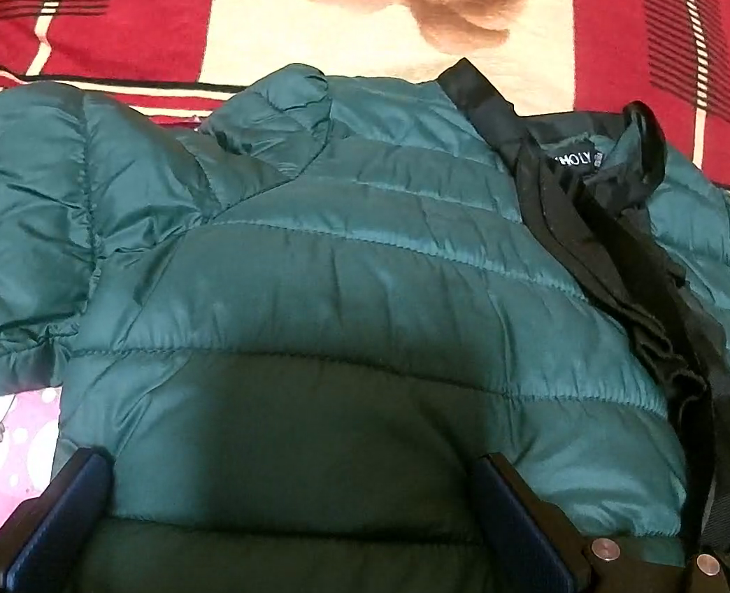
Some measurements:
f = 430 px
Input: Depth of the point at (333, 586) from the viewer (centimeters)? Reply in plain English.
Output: The depth of the point at (333, 586) is 7.2cm.
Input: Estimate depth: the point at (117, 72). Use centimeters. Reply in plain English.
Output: The point at (117, 72) appears at a camera distance of 24.9cm.
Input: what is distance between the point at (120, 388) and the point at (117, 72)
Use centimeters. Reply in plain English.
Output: The distance of the point at (120, 388) from the point at (117, 72) is about 27.6cm.
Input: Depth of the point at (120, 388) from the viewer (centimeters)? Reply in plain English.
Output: Measured from the camera, the point at (120, 388) is 8.9cm away.
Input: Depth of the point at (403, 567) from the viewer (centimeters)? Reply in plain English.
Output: In camera coordinates, the point at (403, 567) has a depth of 7.8cm.
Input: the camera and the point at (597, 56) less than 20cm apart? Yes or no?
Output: No.
